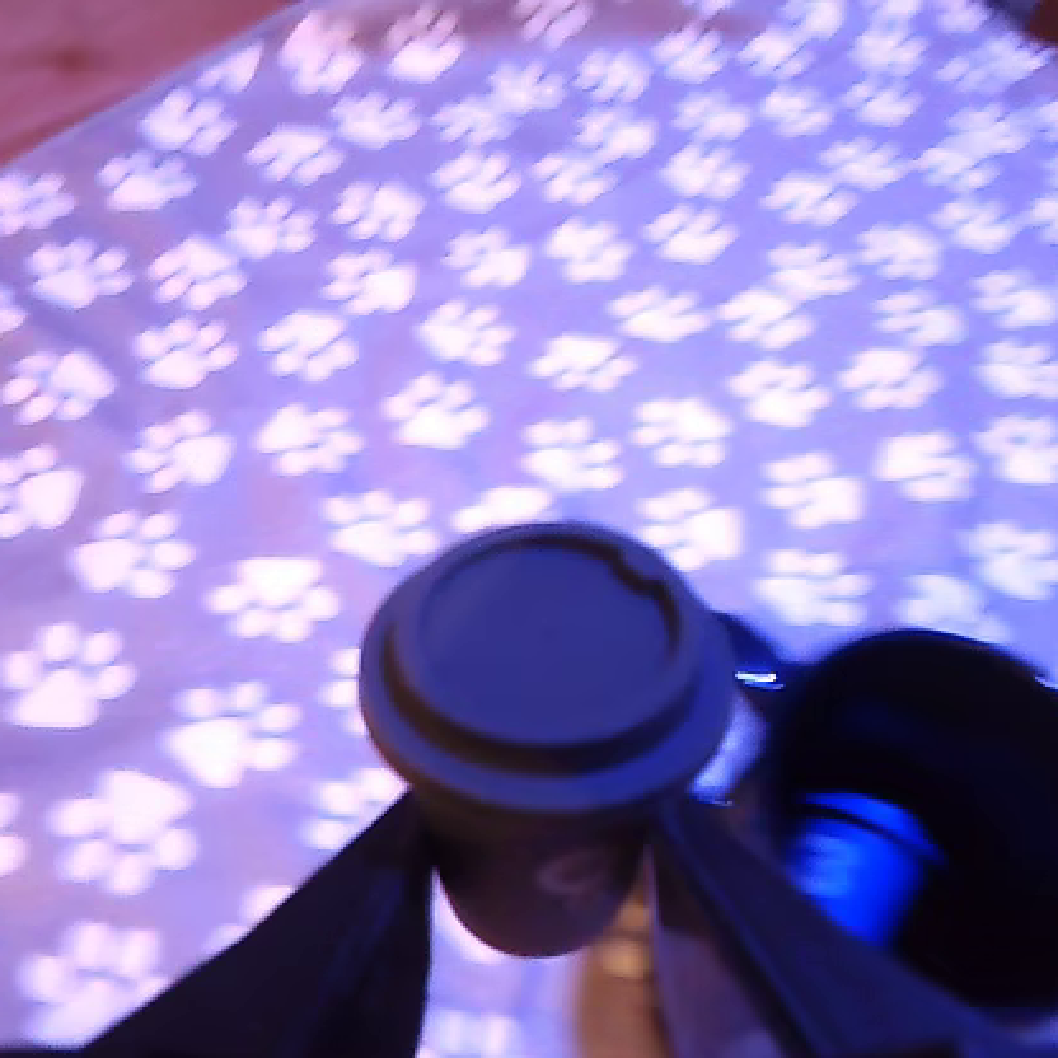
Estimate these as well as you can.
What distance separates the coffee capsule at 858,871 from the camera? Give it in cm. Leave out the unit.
27
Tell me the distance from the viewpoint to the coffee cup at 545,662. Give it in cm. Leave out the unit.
11
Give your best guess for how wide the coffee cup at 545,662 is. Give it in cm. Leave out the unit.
3
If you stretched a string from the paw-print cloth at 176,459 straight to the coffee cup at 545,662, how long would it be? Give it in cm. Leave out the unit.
28
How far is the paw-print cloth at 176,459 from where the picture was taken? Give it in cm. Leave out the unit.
37
